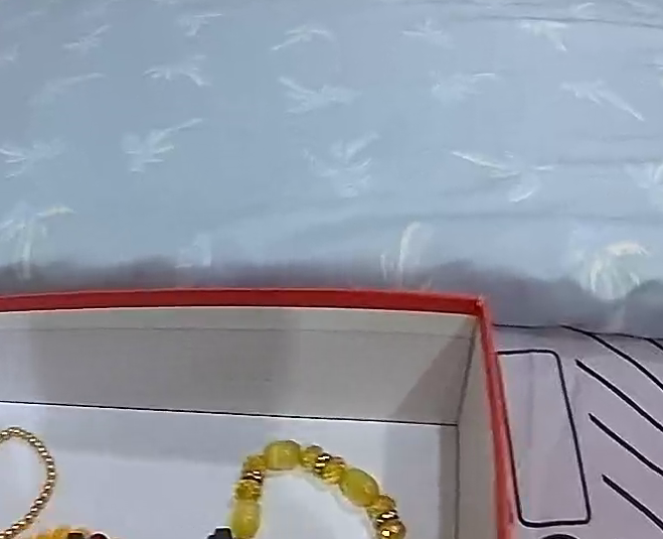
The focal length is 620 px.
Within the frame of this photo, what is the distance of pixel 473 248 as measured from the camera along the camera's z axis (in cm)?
25.2

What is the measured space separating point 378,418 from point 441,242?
0.247 ft

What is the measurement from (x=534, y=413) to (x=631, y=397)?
0.151ft

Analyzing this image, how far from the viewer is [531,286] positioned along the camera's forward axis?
0.806ft

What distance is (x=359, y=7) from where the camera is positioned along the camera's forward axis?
46.1cm

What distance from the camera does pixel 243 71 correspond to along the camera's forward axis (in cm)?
38.5

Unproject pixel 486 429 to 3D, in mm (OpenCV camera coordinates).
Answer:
(44, 41, 166)

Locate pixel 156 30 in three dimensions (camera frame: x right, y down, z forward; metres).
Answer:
(-0.125, -0.194, 0.459)

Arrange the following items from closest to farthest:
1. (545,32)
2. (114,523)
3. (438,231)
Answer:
(114,523), (438,231), (545,32)

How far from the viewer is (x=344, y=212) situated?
0.273 metres

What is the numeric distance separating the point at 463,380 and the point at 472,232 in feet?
0.234

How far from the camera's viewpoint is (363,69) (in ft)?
1.235

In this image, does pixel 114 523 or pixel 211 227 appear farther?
pixel 211 227

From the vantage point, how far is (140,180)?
0.303 metres

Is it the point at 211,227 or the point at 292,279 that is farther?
the point at 211,227

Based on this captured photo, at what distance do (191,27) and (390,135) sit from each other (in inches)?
8.81

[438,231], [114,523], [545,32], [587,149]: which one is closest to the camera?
[114,523]

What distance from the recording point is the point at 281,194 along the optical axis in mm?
285

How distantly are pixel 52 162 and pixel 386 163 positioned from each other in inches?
7.19

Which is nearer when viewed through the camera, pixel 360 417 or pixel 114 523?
pixel 114 523

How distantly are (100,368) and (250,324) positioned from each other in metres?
0.067

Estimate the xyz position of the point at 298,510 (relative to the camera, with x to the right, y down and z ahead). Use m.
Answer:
(-0.009, 0.082, 0.204)

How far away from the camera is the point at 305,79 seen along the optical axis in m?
0.370
